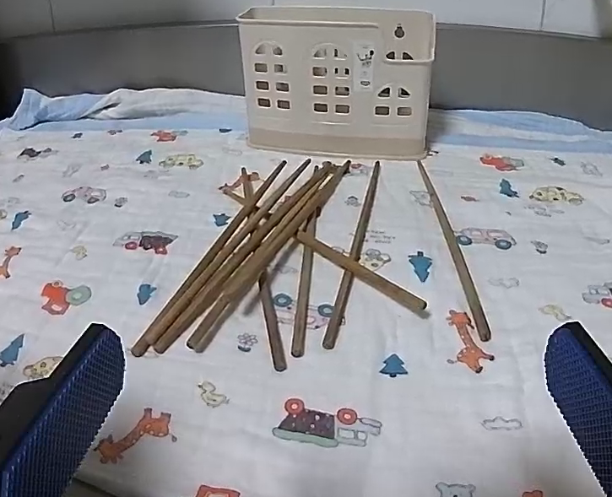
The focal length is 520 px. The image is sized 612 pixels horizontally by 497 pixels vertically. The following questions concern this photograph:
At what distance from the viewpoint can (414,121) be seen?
0.503 metres

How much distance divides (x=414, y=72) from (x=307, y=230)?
0.617 ft

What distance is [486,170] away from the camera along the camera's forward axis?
1.648 ft

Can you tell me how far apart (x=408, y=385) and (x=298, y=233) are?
0.552 ft

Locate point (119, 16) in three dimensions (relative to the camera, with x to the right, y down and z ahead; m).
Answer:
(-0.257, -0.306, 0.620)

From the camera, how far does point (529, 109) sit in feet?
1.934

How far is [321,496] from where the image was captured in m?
0.247

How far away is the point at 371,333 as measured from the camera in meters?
0.339

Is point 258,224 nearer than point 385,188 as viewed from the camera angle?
Yes

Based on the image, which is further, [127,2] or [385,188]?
[127,2]

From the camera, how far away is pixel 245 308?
365 mm

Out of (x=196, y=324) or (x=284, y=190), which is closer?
(x=196, y=324)

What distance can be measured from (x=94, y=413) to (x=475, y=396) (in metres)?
0.247

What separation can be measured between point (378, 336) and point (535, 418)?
116 millimetres

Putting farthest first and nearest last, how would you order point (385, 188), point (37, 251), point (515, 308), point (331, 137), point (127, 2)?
point (127, 2) → point (331, 137) → point (385, 188) → point (37, 251) → point (515, 308)

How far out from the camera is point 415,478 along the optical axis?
252 millimetres

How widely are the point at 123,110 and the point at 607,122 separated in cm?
63.5

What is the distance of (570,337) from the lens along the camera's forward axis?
0.099 m

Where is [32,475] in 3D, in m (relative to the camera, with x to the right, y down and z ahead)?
(-0.045, 0.039, 0.072)

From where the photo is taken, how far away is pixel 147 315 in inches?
14.16

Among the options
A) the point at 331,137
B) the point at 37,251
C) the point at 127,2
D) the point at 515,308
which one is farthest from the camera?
the point at 127,2

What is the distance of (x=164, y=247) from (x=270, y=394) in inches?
6.88

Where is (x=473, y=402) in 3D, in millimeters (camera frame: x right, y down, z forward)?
(97, 93, 287)
